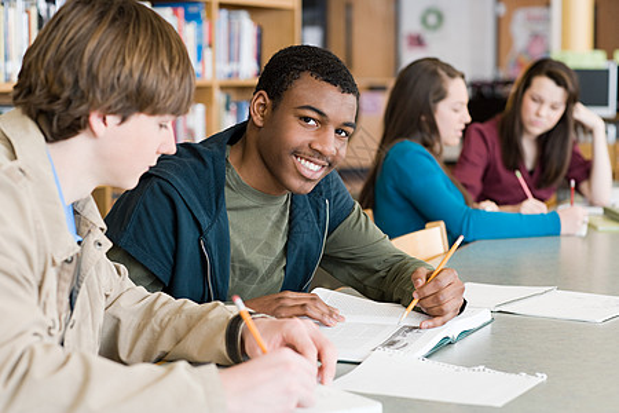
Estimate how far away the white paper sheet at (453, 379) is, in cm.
196.6
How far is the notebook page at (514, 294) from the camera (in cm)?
284.3
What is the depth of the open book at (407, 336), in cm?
239.2
